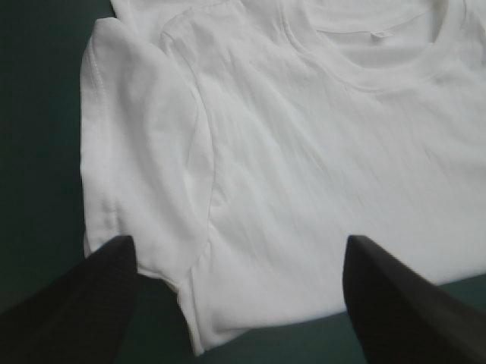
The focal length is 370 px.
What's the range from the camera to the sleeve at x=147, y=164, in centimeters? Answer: around 26.2 cm
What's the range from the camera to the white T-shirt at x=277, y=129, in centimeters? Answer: around 29.8 cm
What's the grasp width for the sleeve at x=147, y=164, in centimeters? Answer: around 9.1 cm
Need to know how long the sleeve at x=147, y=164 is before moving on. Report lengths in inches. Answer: around 6.5 in
